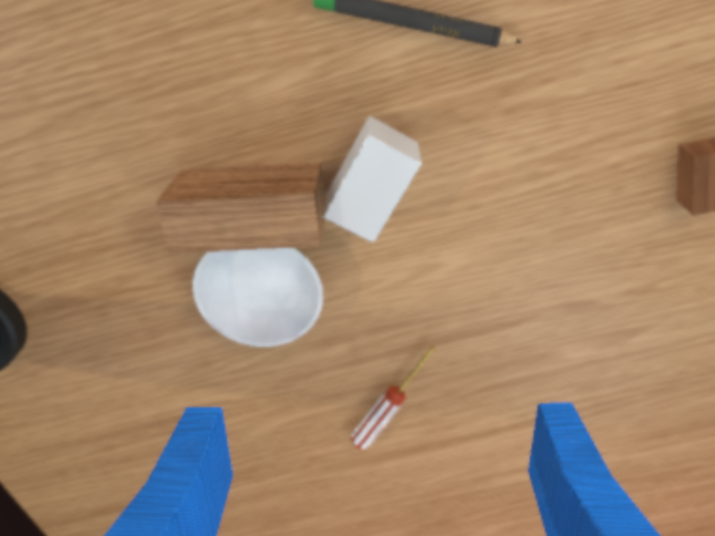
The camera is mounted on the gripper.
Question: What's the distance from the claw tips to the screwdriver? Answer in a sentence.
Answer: The distance from the fingertips to the screwdriver is 40.5 cm.

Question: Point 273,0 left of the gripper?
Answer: yep

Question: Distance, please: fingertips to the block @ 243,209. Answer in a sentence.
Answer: The straight-line distance between the gripper tips and the block @ 243,209 is 28.6 cm.

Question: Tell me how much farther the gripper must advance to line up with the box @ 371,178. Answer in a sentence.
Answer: Along the tool axis, the box @ 371,178 sits beyond the tool tip by 28.1 cm.

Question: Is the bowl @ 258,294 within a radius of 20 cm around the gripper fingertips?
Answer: nope

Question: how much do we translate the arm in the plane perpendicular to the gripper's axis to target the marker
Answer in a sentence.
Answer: To line the gripper up with the marker, it should move 2.1 cm right and 6.7 cm up.

